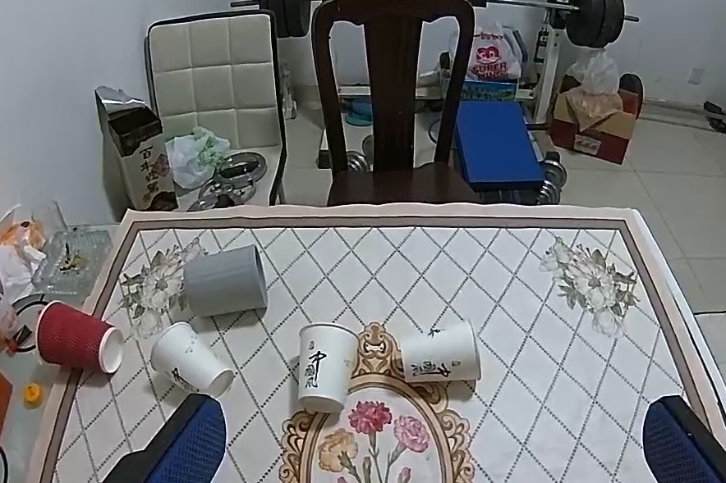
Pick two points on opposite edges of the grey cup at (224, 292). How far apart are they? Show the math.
True span ≈ 8.4 cm
Edges: (217, 252), (229, 315)
Span in the image = √((229 − 217)² + (315 − 252)²) = 64 px
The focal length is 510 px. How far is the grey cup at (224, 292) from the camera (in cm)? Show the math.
Distance from the camera = focal length × true span / span in the image = 510 × 8.4 / 64 = 66.9 cm
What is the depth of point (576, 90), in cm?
221.9
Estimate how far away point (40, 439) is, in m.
0.483
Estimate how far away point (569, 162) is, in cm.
228.2
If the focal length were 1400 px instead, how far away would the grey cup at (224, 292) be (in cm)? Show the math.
Distance from the camera = focal length × true span / span in the image = 1400 × 8.4 / 64 = 183.8 cm
